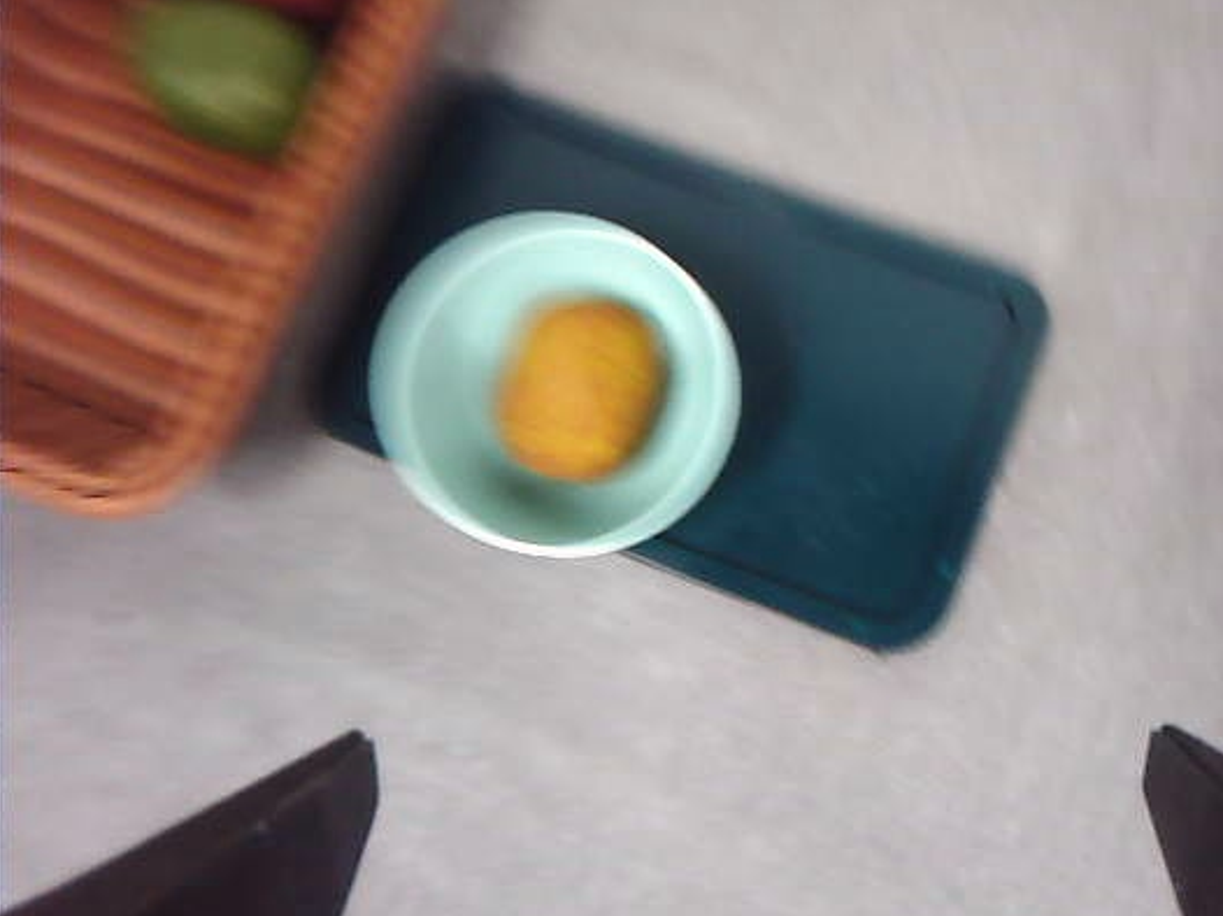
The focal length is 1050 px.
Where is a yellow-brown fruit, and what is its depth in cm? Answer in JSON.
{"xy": [226, 75], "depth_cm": 38.3}
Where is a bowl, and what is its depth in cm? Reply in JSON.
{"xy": [442, 401], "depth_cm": 38.2}
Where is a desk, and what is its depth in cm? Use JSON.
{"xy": [1207, 235], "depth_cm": 43.1}
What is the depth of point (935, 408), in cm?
41.8
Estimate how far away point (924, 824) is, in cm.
39.5
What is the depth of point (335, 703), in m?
0.406
